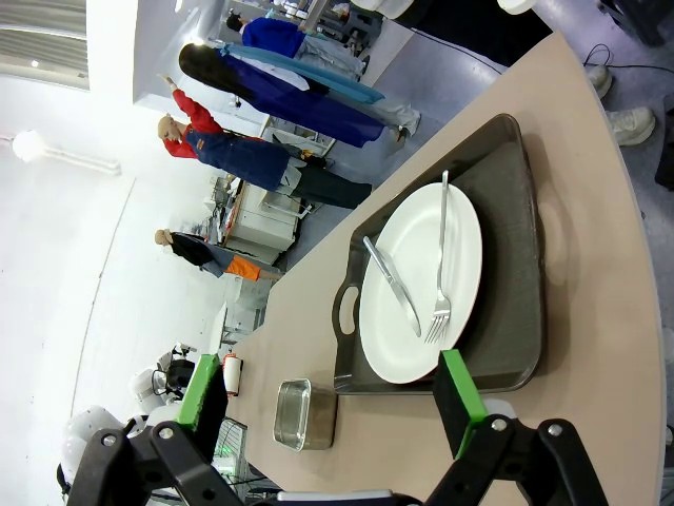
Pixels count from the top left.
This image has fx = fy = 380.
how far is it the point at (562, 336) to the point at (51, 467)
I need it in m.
5.713 meters.
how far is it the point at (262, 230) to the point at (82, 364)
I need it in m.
2.995 meters.
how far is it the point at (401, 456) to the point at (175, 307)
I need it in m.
5.083 meters.
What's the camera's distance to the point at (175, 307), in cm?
492.7 centimeters.
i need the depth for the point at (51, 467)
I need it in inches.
135.2 inches.
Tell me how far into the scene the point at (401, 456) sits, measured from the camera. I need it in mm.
424 millimeters.
